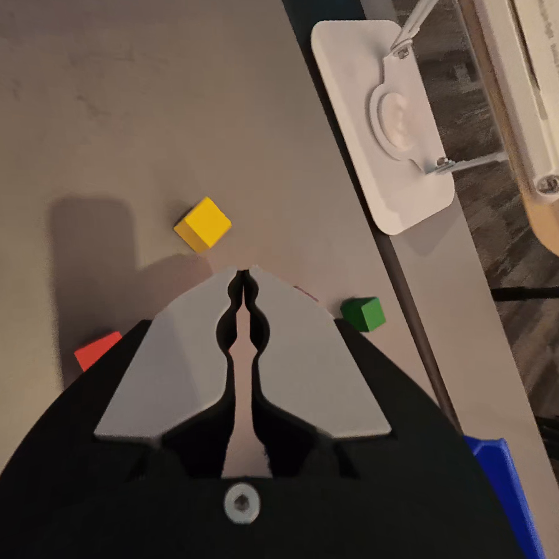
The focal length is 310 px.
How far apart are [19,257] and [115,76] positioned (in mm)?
138

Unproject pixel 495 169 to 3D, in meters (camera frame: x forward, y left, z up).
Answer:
(2.188, -1.371, 0.705)

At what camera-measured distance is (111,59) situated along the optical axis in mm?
205

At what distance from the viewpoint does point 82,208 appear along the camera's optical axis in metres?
0.185

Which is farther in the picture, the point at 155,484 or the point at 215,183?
the point at 215,183

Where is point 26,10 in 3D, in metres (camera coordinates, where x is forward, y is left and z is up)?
(0.179, 0.157, 0.166)

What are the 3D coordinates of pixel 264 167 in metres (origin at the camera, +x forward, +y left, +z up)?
(0.268, 0.015, 0.096)

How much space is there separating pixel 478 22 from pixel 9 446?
1.214 feet

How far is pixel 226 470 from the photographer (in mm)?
221

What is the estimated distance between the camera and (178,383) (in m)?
0.073

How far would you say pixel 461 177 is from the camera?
1934 mm

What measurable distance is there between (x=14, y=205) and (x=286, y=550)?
0.213 m

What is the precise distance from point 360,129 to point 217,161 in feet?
0.564

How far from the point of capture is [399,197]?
36.2 centimetres

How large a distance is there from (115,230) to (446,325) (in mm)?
374

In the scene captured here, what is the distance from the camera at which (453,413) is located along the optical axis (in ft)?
1.259

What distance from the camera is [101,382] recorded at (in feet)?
0.233

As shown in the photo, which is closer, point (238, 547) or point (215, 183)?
point (238, 547)

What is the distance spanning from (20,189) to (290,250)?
19.6 cm

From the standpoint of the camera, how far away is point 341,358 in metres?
0.085
